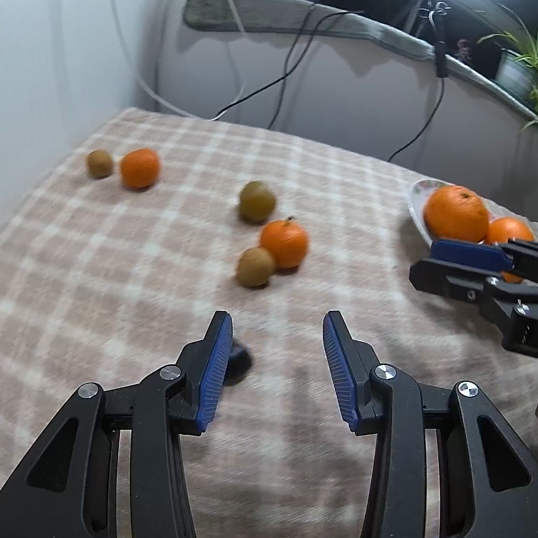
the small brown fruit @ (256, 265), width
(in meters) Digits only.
0.025
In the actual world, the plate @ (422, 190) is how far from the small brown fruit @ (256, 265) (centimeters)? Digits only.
21.9
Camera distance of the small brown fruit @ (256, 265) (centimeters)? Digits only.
18.1
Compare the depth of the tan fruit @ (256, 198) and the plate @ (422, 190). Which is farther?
plate
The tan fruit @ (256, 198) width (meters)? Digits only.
0.030
